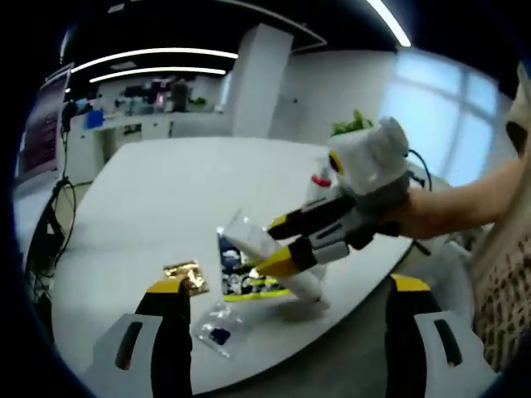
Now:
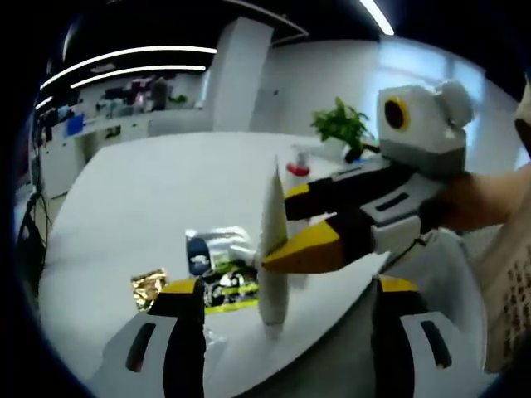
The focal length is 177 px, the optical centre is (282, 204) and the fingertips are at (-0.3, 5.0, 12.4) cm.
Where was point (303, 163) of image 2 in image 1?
[326, 176]
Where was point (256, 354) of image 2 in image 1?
[277, 338]
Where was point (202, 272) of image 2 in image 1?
[232, 265]
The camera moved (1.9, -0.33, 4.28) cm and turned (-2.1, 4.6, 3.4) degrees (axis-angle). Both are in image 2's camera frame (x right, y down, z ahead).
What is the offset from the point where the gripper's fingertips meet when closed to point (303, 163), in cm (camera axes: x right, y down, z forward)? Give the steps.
Match in image 1: (326, 176)
Lens distortion: small
Corrected for the turn = (326, 176) rotated by (2.1, -4.6, -3.4) degrees = (310, 168)
Disparity in x = 310 − 303 = 7 px, too small to triangulate
Estimated depth ≈ 30.1 cm
Right of the camera = (x − centre x) × depth ÷ focal length = (303 − 282) × 30.1 ÷ 177 = 3.6 cm
Down from the camera = (y − centre y) × depth ÷ focal length = (163 − 204) × 30.1 ÷ 177 = -7.0 cm
Offset = (right, down, depth) − fingertips = (3.6, -7.0, 30.1) − (-0.3, 5.0, 12.4) = (3.9, -12.0, 17.7) cm
Between the fingers? no
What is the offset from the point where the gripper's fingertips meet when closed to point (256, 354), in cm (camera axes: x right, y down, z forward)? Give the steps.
Match in image 1: (277, 338)
Lens distortion: too large to triangulate
Estimated depth ≈ 14.7 cm
Right of the camera ≈ -3.0 cm
Down from the camera ≈ 17.4 cm
Offset = (right, down, depth) − fingertips = (-3.0, 17.4, 14.7) − (-0.3, 5.0, 12.4) = (-2.7, 12.4, 2.3) cm
Between the fingers? no
